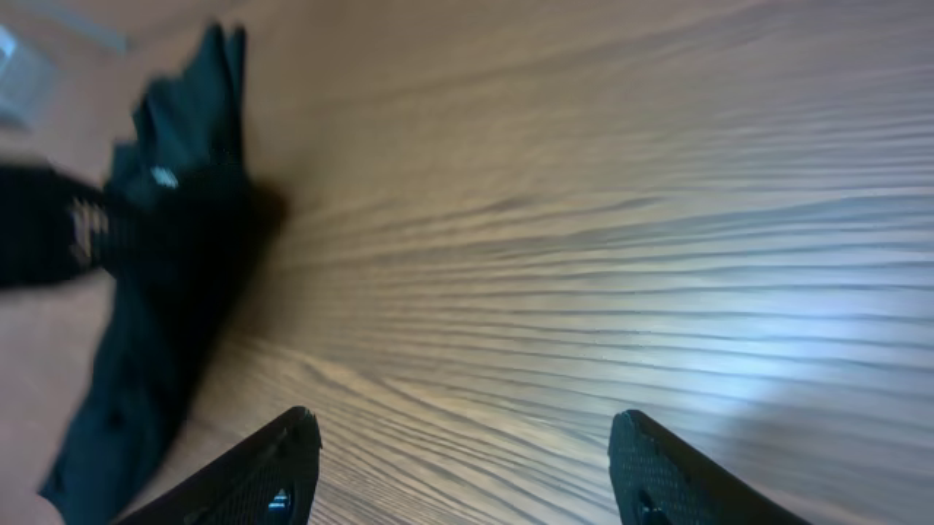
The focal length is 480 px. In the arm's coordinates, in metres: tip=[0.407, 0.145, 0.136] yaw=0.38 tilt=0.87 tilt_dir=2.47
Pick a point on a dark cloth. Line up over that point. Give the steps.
Dark cloth: at (177, 285)
Going straight down, the gripper lands at: (629, 418)
Offset right in the picture ~ -0.322 m
Offset up in the picture ~ 0.094 m
Picture right, in the arm's axes = (cos(yaw), sin(yaw)) = (cos(0.38), sin(0.38)) = (0.929, 0.371)
Picture up, in the arm's axes = (-sin(yaw), cos(yaw)) = (-0.371, 0.929)
Move = offset right * picture right + offset up * picture up = -0.322 * (0.929, 0.371) + 0.094 * (-0.371, 0.929) = (-0.334, -0.032) m
New position = tip + move = (0.407, 0.145) + (-0.334, -0.032) = (0.073, 0.113) m
Distance to move = sqrt((-0.334)**2 + (-0.032)**2) = 0.336 m
Already lined up (within 0.02 m)? 0.336 >= 0.02, so no
